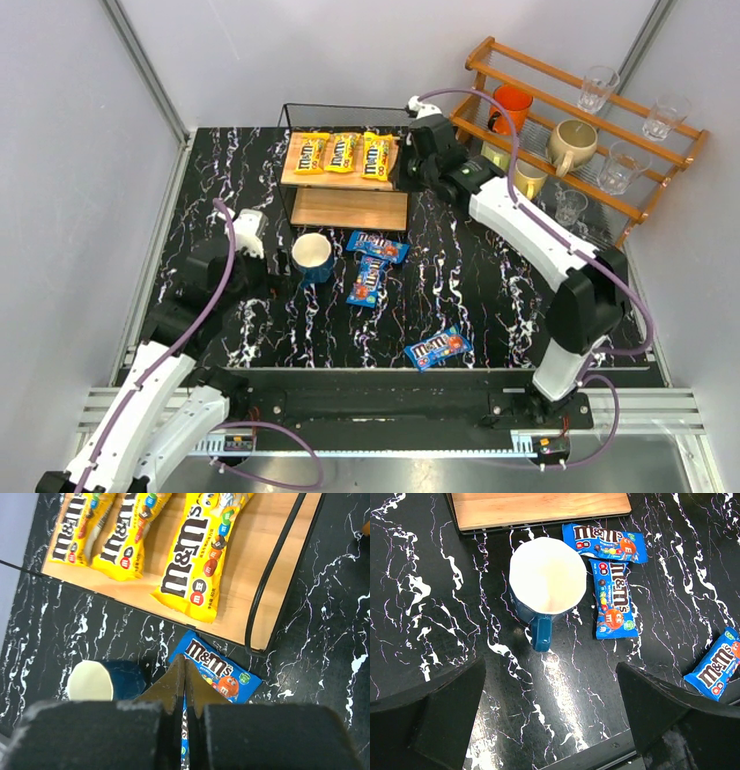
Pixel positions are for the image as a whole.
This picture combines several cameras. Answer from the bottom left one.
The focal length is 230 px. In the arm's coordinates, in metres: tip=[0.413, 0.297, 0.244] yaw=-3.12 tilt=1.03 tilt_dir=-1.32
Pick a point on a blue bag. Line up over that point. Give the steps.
Blue bag: at (222, 672)
Going straight down, the gripper lands at: (237, 661)
Error right in the image ~ -0.020 m
Error up in the image ~ -0.017 m
Image right, in the arm's axes = (cos(yaw), sin(yaw)) = (cos(-3.12), sin(-3.12)) = (-1.000, -0.022)
Image up, in the arm's axes = (-sin(yaw), cos(yaw)) = (0.022, -1.000)
Move = error right * image right + error up * image up = -0.020 * (-1.000, -0.022) + (-0.017) * (0.022, -1.000) = (0.020, 0.017) m
Goal = tip + move = (0.413, 0.297) + (0.020, 0.017) = (0.433, 0.314) m
Length of the move = sqrt(0.020**2 + 0.017**2) = 0.026 m
Lined up before the move (within 0.02 m)? 0.026 >= 0.02, so no
